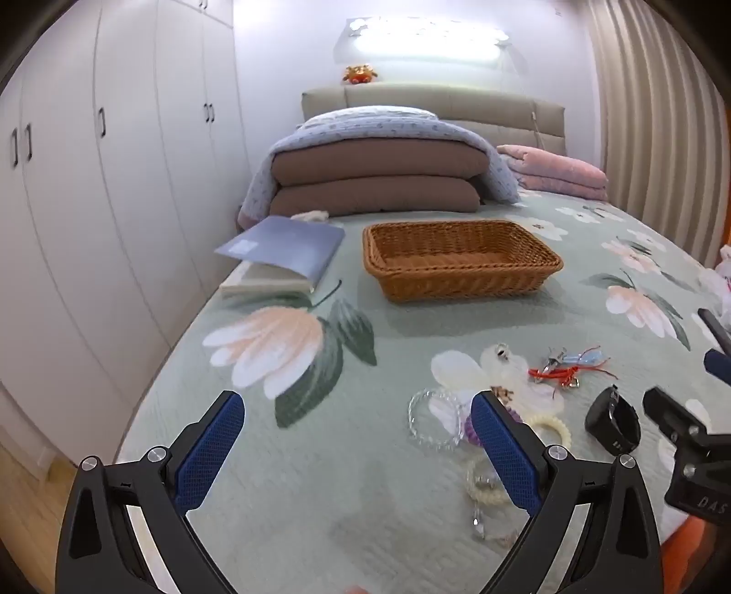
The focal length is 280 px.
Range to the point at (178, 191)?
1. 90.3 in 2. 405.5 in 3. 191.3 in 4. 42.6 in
4.
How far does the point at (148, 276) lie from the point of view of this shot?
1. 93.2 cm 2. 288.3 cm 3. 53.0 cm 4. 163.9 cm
1.
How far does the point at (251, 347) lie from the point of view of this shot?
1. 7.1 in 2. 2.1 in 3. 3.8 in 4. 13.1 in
4.
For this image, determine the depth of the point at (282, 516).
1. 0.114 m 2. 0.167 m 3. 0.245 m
2.
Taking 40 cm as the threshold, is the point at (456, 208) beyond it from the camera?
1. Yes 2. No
1.
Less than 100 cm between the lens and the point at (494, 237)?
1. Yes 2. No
1.
